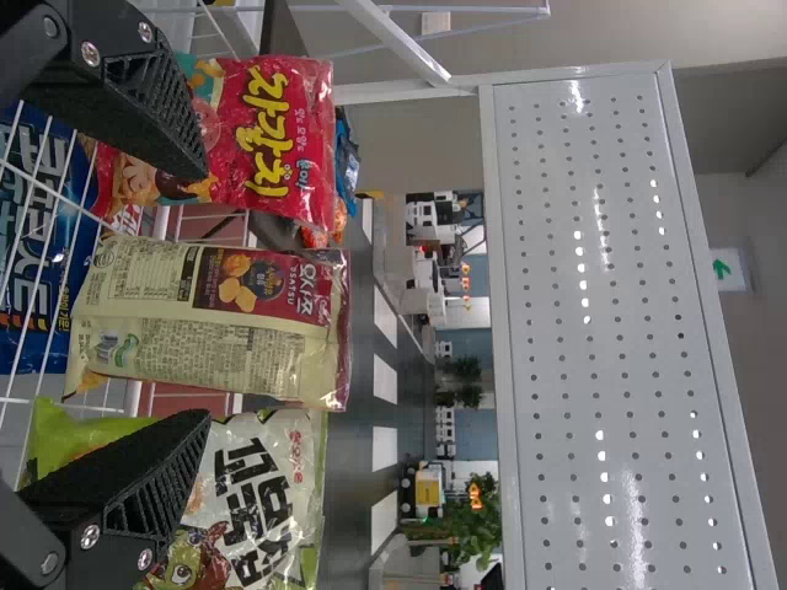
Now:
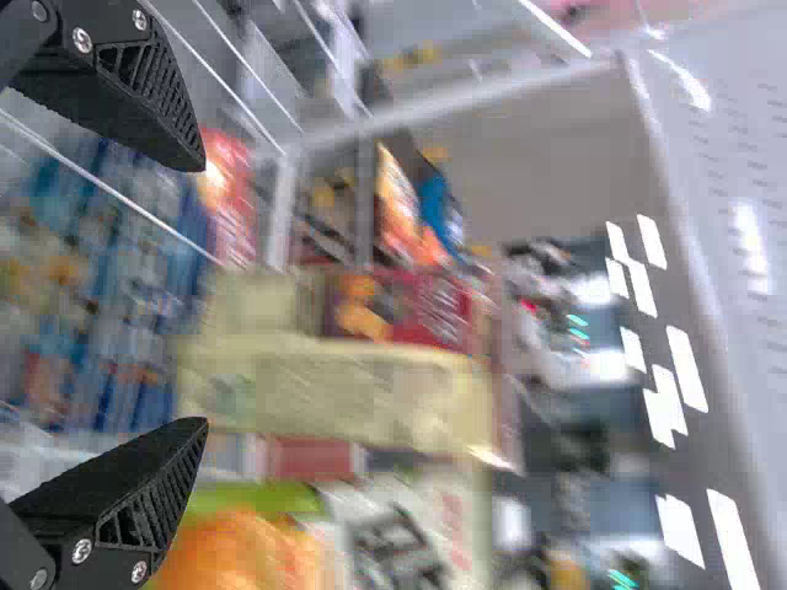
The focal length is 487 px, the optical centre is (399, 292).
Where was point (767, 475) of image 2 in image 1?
[506, 422]
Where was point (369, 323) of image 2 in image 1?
[243, 297]
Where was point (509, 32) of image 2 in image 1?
out of view
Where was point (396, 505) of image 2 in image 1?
[252, 437]
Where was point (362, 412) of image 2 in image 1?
[230, 367]
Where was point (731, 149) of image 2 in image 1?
[533, 186]
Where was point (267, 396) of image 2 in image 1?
[150, 351]
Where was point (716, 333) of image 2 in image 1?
[496, 325]
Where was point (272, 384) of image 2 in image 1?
[155, 341]
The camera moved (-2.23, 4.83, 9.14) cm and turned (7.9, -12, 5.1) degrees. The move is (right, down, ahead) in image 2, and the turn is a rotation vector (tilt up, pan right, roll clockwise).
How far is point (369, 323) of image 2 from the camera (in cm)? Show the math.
In image 1: (243, 297)
Lens distortion: small
With the camera's turn undone = (243, 297) rotated by (-7.9, 12, -5.1) degrees = (353, 372)
Disparity in y = 372 - 323 = 49 px
Pixels from centre = 372 - 292 = 80 px
Depth = (focal length * move down - pixels from centre * move ahead) / disparity = (487 * 4.83 - 80 * 9.14) / 49 = (2352.21 - 731.2) / 49 = 1621.01 / 49 = 33.1 cm
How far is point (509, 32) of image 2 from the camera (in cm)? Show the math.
In image 1: out of view, so can't triangulate
Depth ≈ 211.2 cm
